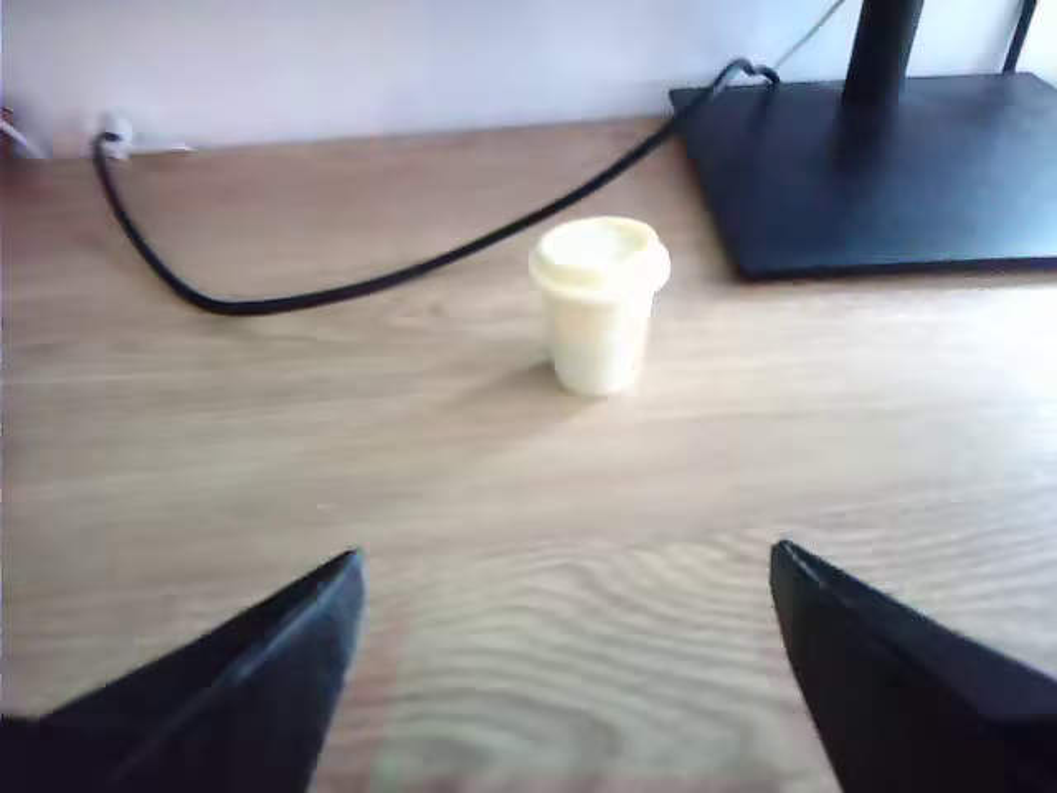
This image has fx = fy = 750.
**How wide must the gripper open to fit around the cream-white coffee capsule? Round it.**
about 1 inch

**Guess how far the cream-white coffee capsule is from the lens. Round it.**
about 7 inches

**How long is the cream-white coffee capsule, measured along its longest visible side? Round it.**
about 2 inches

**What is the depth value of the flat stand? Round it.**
about 12 inches

